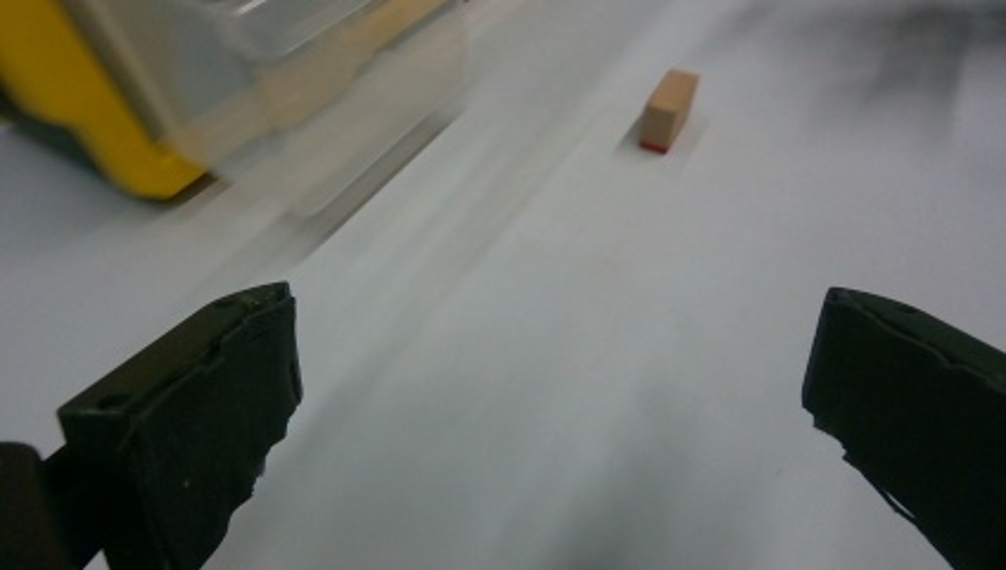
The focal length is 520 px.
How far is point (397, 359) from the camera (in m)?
0.184
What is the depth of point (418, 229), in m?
0.224
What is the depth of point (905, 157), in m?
0.246
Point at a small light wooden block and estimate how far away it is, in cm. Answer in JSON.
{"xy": [667, 105], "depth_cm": 23.4}
